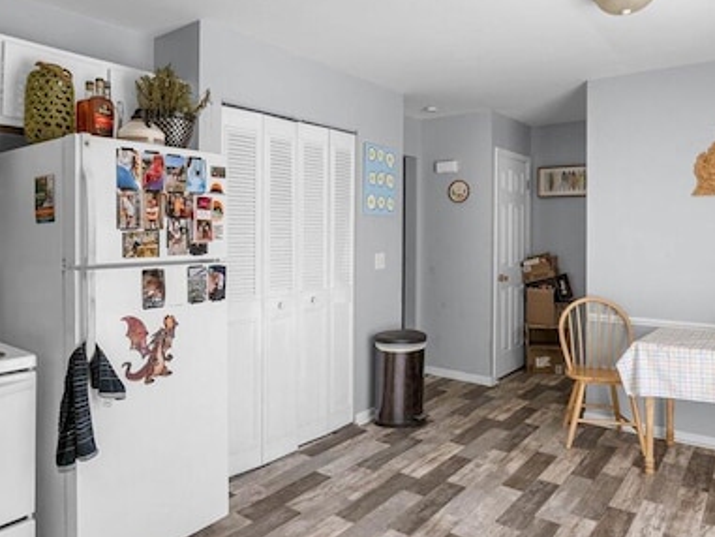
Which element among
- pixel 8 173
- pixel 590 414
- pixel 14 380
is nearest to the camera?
pixel 14 380

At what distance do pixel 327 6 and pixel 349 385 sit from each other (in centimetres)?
251

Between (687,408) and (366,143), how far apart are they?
2.81 m

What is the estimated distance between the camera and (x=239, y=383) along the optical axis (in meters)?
3.34

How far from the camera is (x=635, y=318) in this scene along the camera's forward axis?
4.33m

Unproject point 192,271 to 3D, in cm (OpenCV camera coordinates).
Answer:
(-73, 1, 256)

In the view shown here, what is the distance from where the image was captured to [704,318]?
161 inches

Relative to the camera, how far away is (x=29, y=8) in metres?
2.80

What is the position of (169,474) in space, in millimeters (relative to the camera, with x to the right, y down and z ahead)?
(-811, 884, 2504)

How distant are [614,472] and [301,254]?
224 cm

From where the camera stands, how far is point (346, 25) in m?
3.22

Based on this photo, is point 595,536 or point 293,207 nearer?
point 595,536

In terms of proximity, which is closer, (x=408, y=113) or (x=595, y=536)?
(x=595, y=536)

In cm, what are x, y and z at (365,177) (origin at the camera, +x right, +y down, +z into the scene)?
(4, -66, 434)

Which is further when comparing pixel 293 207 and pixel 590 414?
pixel 590 414

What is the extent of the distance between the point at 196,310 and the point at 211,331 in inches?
5.2

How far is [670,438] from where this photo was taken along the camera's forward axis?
159 inches

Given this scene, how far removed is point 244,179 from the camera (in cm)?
334

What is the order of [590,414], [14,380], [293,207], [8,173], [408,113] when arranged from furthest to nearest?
[408,113] > [590,414] > [293,207] > [8,173] > [14,380]

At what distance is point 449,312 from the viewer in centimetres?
570

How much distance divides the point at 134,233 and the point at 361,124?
2.35m

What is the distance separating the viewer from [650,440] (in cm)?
352

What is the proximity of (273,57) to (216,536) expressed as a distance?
263 cm
